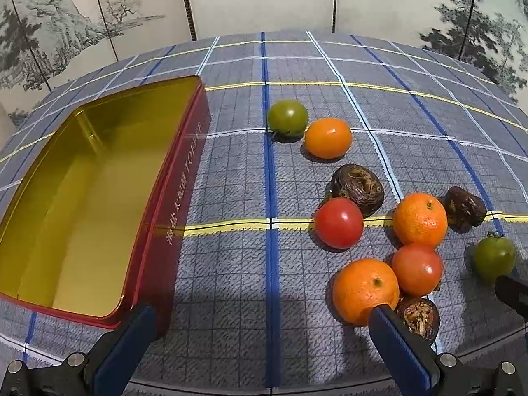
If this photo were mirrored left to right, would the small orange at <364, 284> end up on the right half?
no

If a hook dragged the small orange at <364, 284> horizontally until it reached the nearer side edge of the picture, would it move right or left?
right

